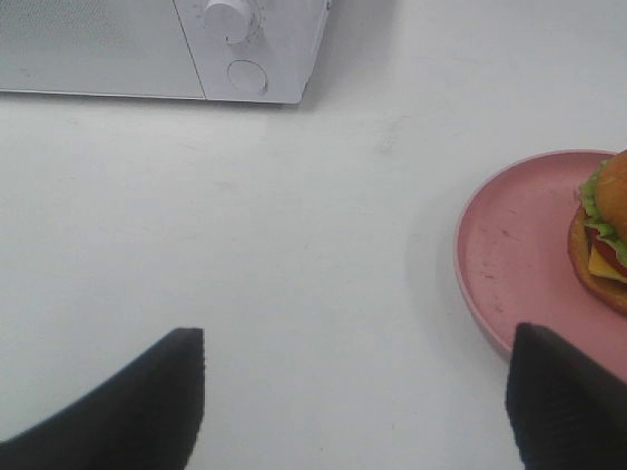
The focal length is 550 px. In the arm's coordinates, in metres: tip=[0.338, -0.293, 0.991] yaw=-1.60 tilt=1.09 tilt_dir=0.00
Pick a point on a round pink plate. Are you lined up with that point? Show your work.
Round pink plate: pixel (523, 265)
Going straight down, the gripper lands: below the image
Error right in the image ≈ 0.117 m
Error up in the image ≈ 0.189 m
Image right, in the arm's axes = (cos(yaw), sin(yaw)) = (cos(-1.60), sin(-1.60)) = (-0.029, -1.000)
Image up, in the arm's axes = (-sin(yaw), cos(yaw)) = (1.000, -0.029)
Move = error right * image right + error up * image up = 0.117 * (-0.029, -1.000) + 0.189 * (1.000, -0.029) = (0.186, -0.122) m
Target = tip + move = (0.338, -0.293) + (0.186, -0.122) = (0.524, -0.415) m
Distance to move = sqrt(0.186^2 + (-0.122)^2) = 0.222 m
Lined up (within 0.02 m)? 0.222 >= 0.02, so no
